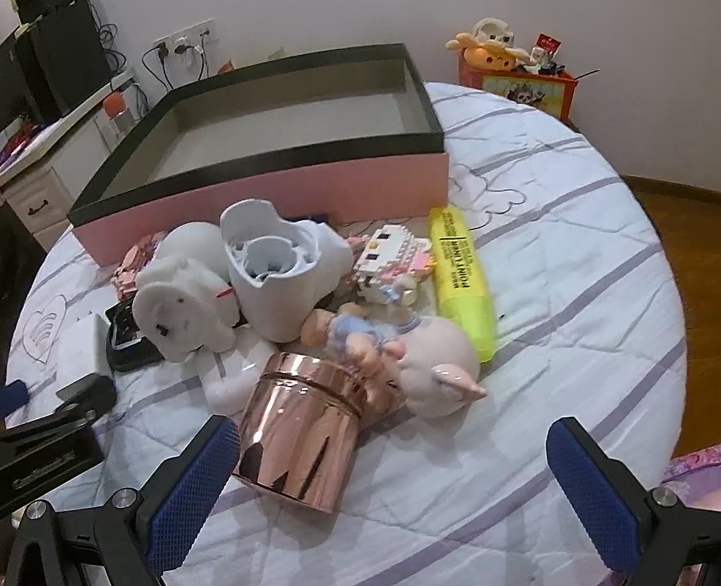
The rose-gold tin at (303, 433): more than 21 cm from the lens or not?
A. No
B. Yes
A
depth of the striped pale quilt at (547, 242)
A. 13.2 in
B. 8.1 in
B
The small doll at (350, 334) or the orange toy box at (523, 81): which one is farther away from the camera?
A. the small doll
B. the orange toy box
B
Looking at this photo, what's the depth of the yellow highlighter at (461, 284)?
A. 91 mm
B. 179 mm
B
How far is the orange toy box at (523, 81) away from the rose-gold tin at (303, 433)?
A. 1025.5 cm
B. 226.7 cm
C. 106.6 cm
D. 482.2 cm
C
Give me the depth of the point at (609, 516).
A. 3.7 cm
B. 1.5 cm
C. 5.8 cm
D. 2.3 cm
C
